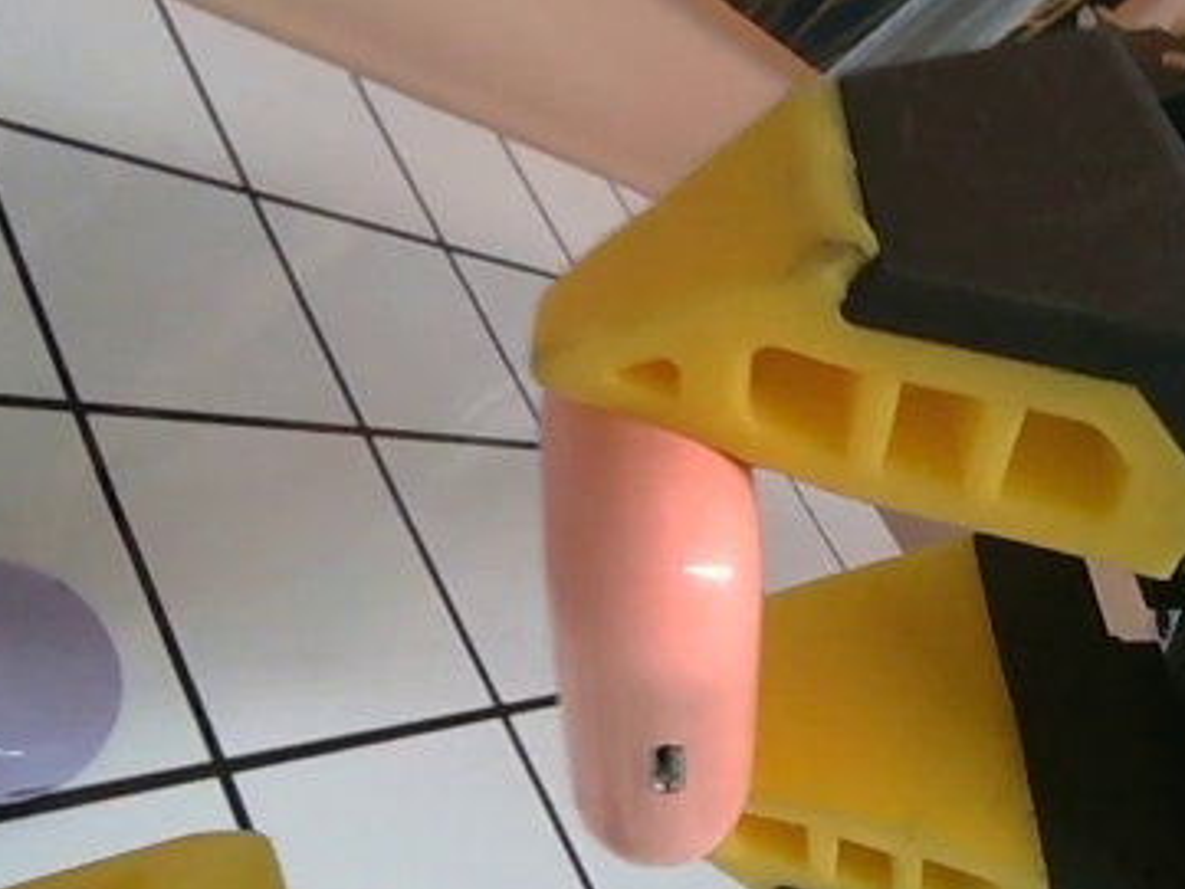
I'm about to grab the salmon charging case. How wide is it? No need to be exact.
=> 20 millimeters
